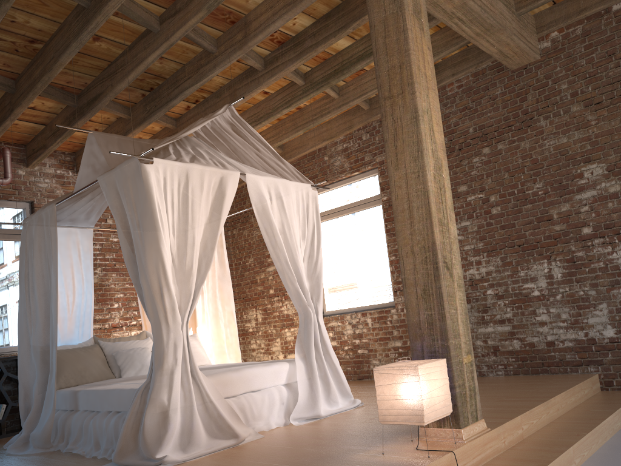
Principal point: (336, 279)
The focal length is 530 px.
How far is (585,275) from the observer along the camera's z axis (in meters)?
5.17

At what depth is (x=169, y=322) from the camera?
3706 millimetres

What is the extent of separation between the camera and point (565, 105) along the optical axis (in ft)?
17.3

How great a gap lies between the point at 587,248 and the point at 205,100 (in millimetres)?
4371

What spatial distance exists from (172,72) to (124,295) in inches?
124

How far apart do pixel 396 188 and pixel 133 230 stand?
1.91 metres

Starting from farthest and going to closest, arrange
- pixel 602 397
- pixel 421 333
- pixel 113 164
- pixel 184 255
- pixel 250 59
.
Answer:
pixel 250 59 > pixel 602 397 > pixel 113 164 > pixel 184 255 > pixel 421 333

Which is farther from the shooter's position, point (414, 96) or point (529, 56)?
point (529, 56)

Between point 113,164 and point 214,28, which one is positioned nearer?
point 113,164

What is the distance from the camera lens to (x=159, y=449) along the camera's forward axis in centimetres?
345

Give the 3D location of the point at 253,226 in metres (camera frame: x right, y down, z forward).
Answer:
(-1.31, -0.82, 8.33)

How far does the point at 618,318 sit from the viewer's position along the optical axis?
498 cm

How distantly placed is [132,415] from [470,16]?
4004 millimetres

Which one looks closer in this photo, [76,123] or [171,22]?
[171,22]

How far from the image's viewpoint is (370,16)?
3.53 meters

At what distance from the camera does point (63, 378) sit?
16.1ft

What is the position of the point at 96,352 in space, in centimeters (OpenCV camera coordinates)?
(-237, 72, 527)

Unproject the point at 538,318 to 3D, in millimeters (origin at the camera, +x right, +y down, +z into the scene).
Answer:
(2056, 404, 5464)

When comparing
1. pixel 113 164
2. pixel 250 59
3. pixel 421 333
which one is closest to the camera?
pixel 421 333

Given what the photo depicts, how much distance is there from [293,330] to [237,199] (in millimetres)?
2387

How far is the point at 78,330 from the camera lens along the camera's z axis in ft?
17.7

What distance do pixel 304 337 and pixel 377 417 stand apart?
1.00m

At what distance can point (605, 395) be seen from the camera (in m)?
4.84
